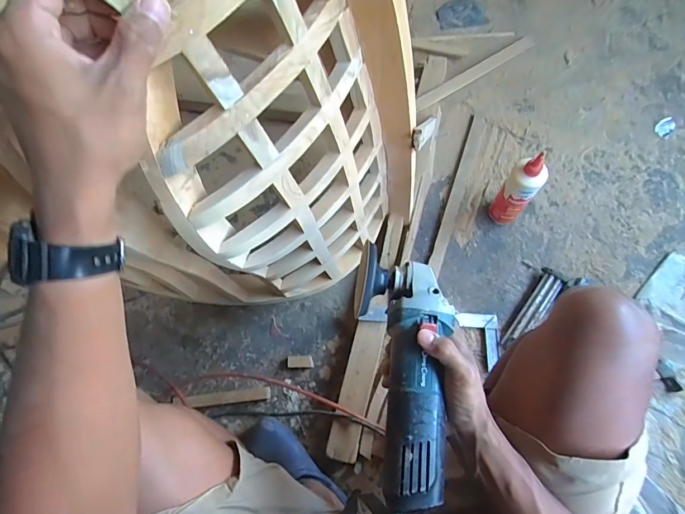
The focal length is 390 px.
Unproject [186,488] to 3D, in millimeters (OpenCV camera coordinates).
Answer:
(-174, 257, 428)

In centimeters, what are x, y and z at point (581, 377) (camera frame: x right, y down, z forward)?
(23.6, 11.9, 38.0)

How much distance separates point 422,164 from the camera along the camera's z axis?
826 mm

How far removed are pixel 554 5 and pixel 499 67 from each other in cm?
24.8

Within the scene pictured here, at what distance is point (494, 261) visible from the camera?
0.85 meters

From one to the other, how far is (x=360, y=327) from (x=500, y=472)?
0.43 meters

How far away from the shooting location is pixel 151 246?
1.467ft

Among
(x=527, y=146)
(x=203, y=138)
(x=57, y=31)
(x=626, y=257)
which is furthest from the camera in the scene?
(x=527, y=146)

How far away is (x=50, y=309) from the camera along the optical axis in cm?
22.5

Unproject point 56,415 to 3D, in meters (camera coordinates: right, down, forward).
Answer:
(-0.171, 0.095, 0.231)

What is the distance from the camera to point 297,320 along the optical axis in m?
0.85

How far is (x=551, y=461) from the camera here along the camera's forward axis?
38.2 cm

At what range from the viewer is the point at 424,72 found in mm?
999

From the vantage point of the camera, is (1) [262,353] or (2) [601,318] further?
(1) [262,353]

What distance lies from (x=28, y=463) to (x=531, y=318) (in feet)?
2.60

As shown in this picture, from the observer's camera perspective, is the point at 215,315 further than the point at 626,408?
Yes

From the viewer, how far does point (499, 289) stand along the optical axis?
0.83m

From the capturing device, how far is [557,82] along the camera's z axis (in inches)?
38.74

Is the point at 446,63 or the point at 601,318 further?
the point at 446,63

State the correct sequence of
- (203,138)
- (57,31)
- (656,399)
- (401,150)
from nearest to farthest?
(57,31)
(203,138)
(401,150)
(656,399)

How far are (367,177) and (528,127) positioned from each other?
573 mm

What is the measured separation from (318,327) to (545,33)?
0.98 meters

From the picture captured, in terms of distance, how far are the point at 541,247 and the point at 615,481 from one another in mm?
567
